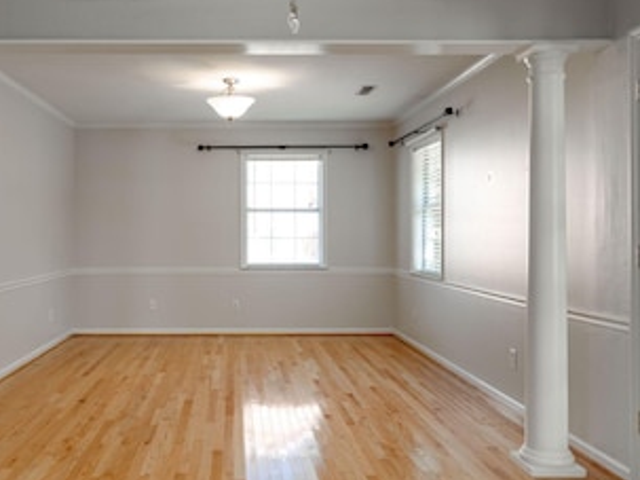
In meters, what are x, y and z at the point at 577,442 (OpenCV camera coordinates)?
(1.43, 1.15, 3.70)

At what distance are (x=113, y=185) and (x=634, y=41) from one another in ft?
18.1

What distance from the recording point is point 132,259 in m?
7.05

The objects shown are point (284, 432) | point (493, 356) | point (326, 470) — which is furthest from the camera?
point (493, 356)

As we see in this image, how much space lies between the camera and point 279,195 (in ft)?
24.1

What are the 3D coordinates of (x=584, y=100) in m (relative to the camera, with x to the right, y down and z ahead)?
(1.43, -0.78, 3.60)

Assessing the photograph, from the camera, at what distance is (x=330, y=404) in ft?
14.5

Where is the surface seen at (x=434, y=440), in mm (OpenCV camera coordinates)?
(648, 1191, 3742)

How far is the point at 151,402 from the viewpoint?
429cm

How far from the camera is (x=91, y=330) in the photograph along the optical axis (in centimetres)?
697

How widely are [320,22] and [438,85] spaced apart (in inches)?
106

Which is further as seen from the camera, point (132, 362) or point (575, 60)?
point (132, 362)

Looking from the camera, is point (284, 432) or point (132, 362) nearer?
point (284, 432)

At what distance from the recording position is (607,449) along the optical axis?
3436mm

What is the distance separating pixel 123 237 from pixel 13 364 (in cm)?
232

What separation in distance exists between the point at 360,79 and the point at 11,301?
3584 millimetres

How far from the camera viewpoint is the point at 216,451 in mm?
3366

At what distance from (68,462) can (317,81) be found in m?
3.60

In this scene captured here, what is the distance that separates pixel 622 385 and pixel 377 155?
179 inches

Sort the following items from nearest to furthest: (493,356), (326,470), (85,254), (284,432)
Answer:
(326,470) < (284,432) < (493,356) < (85,254)

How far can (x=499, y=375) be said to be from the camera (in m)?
4.71

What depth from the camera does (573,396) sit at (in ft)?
12.2

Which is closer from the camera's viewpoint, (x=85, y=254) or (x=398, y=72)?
(x=398, y=72)
